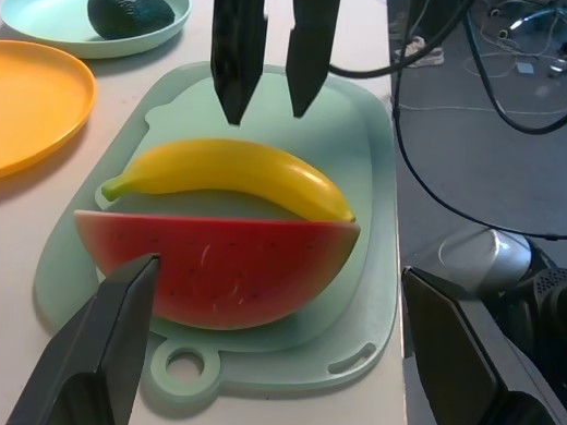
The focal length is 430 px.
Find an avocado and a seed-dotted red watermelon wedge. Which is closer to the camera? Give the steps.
Avocado: pixel (120, 14), depth ≈ 42.2 cm
Seed-dotted red watermelon wedge: pixel (231, 274), depth ≈ 19.5 cm
Compare the depths: 19.5 < 42.2
Closer to the camera: seed-dotted red watermelon wedge
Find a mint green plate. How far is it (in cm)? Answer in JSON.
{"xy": [50, 17], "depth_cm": 47.7}
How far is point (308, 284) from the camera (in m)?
0.198
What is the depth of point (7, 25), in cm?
46.4
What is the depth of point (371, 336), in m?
0.225
